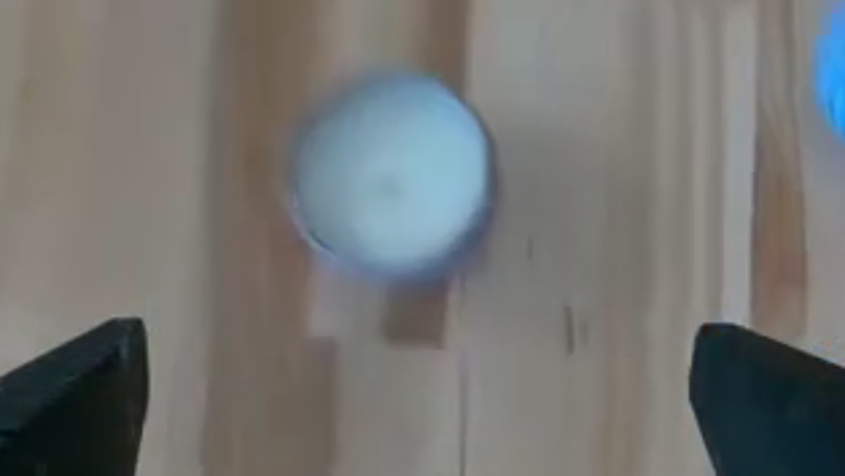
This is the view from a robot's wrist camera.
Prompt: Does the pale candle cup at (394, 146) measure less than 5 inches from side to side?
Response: yes

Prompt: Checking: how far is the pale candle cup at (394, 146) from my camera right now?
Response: roughly 10.1 inches

